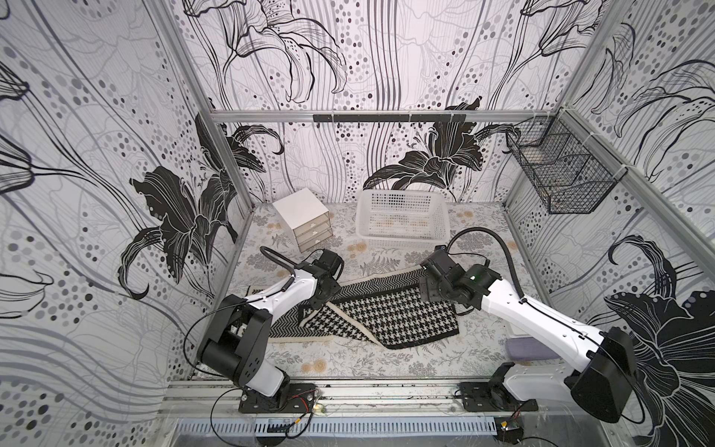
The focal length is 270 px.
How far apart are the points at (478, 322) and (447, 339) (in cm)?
12.8
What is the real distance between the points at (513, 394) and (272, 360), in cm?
65.2
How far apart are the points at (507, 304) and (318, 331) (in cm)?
57.8
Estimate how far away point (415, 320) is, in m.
0.88
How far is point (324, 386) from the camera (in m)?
0.78
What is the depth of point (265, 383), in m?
0.59
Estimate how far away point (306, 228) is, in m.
1.00
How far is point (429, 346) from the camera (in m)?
0.84
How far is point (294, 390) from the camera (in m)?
0.77
